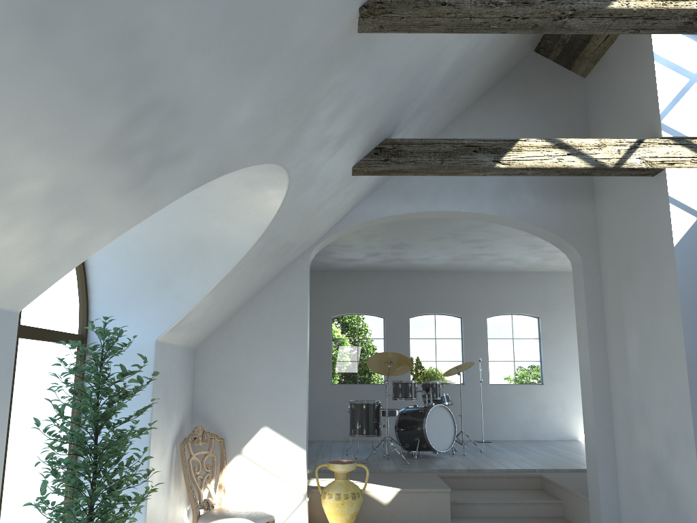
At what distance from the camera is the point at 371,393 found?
10477 mm

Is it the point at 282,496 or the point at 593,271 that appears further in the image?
the point at 593,271

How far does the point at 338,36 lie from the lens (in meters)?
2.66

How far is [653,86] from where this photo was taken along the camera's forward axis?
4704 millimetres

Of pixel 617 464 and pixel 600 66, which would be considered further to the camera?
pixel 600 66

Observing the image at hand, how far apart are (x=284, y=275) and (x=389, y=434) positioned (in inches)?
223

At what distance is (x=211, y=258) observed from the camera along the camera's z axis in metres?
4.29

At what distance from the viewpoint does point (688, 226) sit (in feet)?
14.6

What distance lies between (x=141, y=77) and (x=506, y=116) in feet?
15.4

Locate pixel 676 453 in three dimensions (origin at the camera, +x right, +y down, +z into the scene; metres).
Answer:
(2.38, 1.39, 4.37)

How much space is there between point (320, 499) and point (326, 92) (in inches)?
170

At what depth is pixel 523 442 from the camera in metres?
10.0

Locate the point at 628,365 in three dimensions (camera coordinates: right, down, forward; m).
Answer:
(2.37, 0.88, 5.11)

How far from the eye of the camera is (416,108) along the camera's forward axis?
4.54m

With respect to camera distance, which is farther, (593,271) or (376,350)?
(376,350)

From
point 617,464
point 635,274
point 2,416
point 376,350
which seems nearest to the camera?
point 2,416

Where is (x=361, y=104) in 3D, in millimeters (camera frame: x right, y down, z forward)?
(79, -930, 3577)

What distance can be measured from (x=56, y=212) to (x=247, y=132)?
93cm

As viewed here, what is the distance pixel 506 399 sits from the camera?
10.5 metres

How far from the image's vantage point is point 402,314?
10.7 meters

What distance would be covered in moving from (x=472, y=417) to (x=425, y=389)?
226 cm

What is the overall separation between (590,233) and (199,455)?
4.14 meters

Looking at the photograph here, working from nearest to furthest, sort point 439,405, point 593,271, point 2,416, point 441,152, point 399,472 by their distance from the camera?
point 2,416, point 441,152, point 593,271, point 399,472, point 439,405
